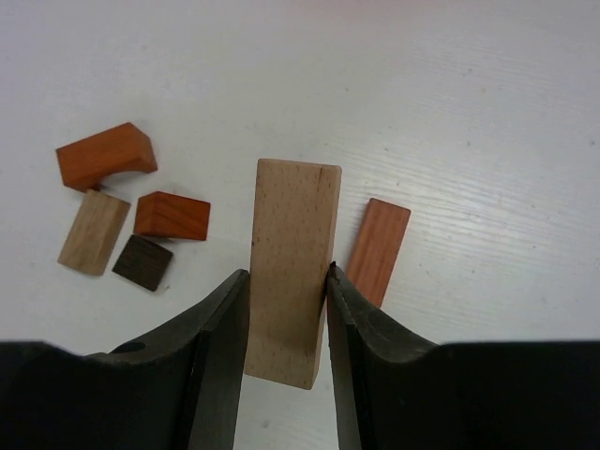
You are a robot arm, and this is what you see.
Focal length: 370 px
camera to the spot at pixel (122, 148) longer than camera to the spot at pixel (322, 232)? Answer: Yes.
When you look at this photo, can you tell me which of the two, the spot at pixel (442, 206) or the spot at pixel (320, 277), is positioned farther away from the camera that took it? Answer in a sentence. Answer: Comparing the spot at pixel (320, 277) and the spot at pixel (442, 206), the more distant object is the spot at pixel (442, 206).
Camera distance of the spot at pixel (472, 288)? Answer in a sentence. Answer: The camera sees the spot at pixel (472, 288) at a depth of 257 mm.
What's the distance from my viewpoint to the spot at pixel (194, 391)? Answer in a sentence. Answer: The camera's distance to the spot at pixel (194, 391) comes out to 73 mm.
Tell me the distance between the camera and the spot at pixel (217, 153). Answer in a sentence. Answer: From the viewpoint of this photo, the spot at pixel (217, 153) is 289 mm away.
